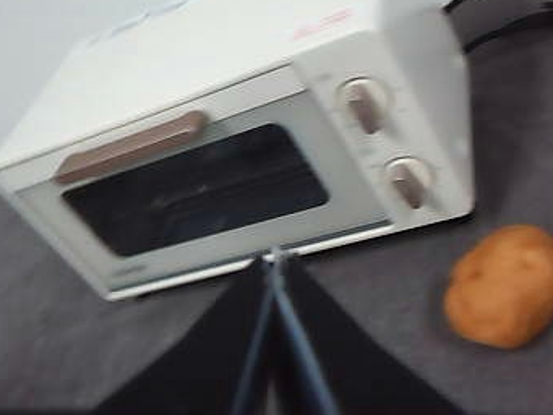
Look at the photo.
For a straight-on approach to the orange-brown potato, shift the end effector 14cm right and 19cm down.
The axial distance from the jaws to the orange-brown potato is 28cm.
